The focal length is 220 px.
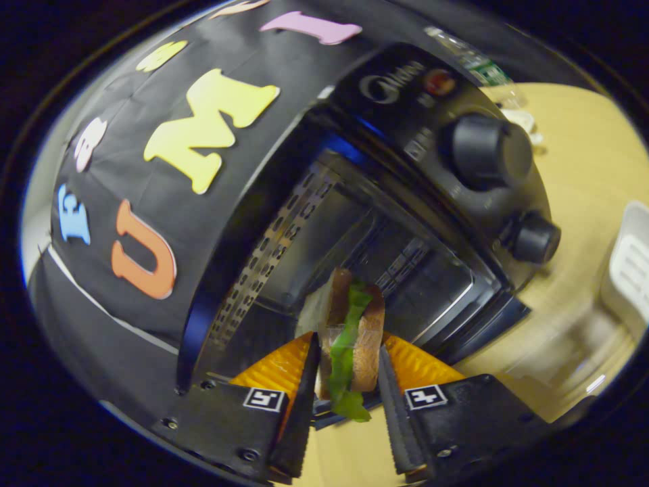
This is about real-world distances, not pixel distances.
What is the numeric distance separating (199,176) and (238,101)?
235 mm

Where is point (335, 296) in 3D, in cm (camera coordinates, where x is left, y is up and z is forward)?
(-0.7, -3.7, 12.9)

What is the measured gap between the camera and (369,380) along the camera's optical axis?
0.10 meters

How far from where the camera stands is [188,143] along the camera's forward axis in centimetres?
41.5

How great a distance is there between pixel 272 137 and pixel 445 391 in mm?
540

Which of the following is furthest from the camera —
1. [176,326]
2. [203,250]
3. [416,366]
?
[176,326]

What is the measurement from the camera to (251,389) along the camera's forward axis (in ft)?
0.20

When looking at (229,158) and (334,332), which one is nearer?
(334,332)

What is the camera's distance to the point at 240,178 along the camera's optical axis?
469 mm

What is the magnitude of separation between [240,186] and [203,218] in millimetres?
136

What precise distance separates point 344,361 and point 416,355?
0.133 feet

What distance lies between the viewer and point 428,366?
7.7 centimetres

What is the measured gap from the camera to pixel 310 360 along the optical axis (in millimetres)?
98

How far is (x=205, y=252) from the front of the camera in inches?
20.87

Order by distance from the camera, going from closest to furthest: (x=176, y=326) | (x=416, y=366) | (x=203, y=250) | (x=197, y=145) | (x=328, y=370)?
(x=416, y=366) < (x=328, y=370) < (x=197, y=145) < (x=203, y=250) < (x=176, y=326)

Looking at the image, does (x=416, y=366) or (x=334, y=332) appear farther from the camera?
(x=334, y=332)

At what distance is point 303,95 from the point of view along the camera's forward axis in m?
0.39

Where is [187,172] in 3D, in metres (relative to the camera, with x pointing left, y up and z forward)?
(0.356, 0.207, 0.444)

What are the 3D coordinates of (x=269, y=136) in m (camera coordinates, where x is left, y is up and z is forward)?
(0.133, 0.281, 0.434)

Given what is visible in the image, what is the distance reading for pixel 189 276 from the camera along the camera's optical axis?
548 mm

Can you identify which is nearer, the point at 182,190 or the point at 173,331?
the point at 182,190

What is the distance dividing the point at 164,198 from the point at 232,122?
0.28m

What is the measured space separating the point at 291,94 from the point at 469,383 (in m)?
0.59
